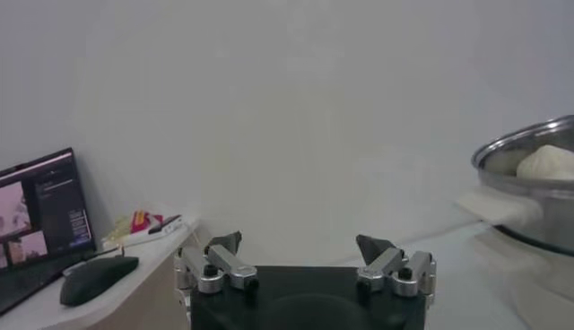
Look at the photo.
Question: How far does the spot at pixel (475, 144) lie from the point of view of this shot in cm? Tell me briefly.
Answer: Close to 62cm.

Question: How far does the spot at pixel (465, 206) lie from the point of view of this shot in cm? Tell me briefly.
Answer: Close to 33cm.

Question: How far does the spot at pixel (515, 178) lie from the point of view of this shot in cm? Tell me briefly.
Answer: Close to 30cm.

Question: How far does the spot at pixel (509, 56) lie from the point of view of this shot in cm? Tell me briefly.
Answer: Close to 59cm.

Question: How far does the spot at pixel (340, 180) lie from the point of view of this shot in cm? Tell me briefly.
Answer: Close to 66cm.

